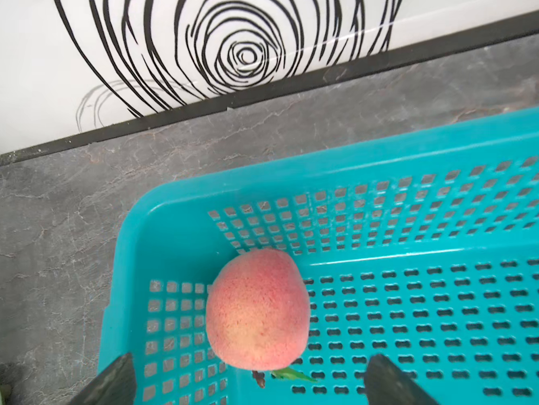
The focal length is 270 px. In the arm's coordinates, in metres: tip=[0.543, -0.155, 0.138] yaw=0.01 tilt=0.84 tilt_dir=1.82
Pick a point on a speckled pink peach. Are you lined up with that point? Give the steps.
Speckled pink peach: pixel (258, 307)
Where the gripper would land if lowered vertically: (276, 348)
Error right in the picture: about -0.009 m
Error up in the picture: about 0.020 m
Picture right, in the arm's axes = (cos(yaw), sin(yaw)) = (cos(0.01), sin(0.01)) = (1.000, 0.010)
Picture up, in the arm's axes = (-sin(yaw), cos(yaw)) = (-0.010, 1.000)
Move = error right * picture right + error up * picture up = -0.009 * (1.000, 0.010) + 0.020 * (-0.010, 1.000) = (-0.009, 0.020) m
Target = tip + move = (0.543, -0.155) + (-0.009, 0.020) = (0.534, -0.135) m
Length of the move = sqrt((-0.009)^2 + 0.020^2) = 0.022 m
Lined up (within 0.02 m)? 0.022 >= 0.02, so no
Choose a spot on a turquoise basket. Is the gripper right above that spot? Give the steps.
Turquoise basket: pixel (457, 236)
Where the gripper would land if lowered vertically: (276, 348)
Error right in the picture: about 0.121 m
Error up in the picture: about 0.064 m
Picture right, in the arm's axes = (cos(yaw), sin(yaw)) = (cos(0.01), sin(0.01)) = (1.000, 0.010)
Picture up, in the arm's axes = (-sin(yaw), cos(yaw)) = (-0.010, 1.000)
Move = error right * picture right + error up * picture up = 0.121 * (1.000, 0.010) + 0.064 * (-0.010, 1.000) = (0.120, 0.065) m
Target = tip + move = (0.543, -0.155) + (0.120, 0.065) = (0.663, -0.090) m
Length of the move = sqrt(0.120^2 + 0.065^2) = 0.136 m
Lined up (within 0.02 m)? 0.136 >= 0.02, so no
